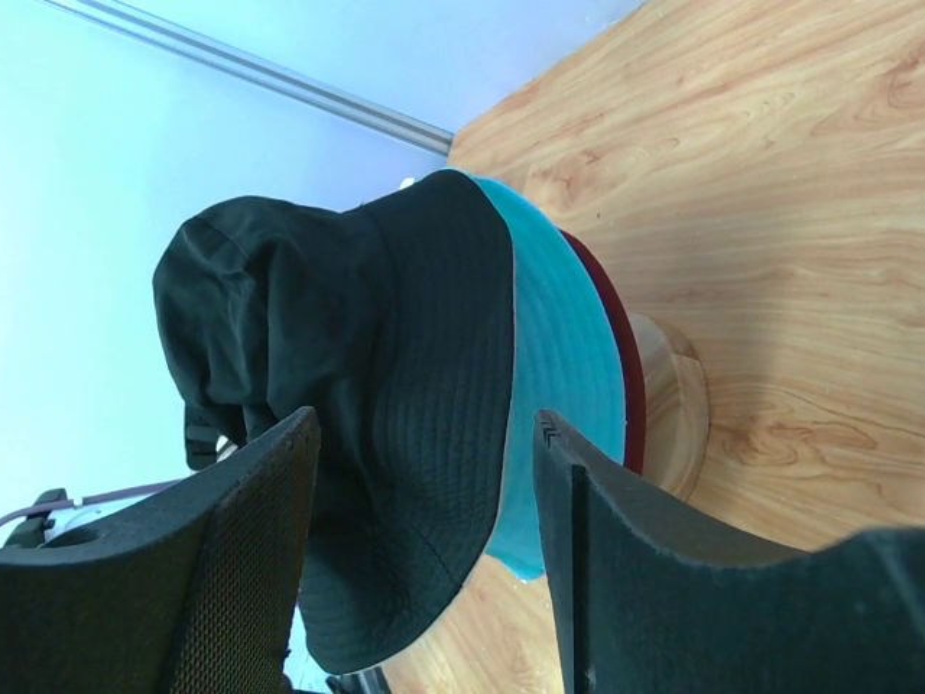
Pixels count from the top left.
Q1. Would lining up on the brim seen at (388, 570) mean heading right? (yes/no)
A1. no

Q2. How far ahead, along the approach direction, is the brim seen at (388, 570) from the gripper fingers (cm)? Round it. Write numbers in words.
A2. two centimetres

